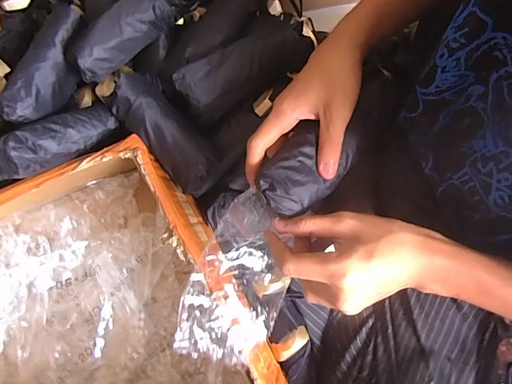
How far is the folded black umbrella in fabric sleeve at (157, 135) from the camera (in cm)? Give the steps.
Endpoints: (115, 78), (214, 185)
True span ≈ 17.6 cm
Span in the image = √((214 − 115)² + (185 − 78)²) = 146 px
Focal length ≈ 370 px
Distance = focal length × true span ÷ span in the image = 370 × 17.6 ÷ 146 = 44.6 cm
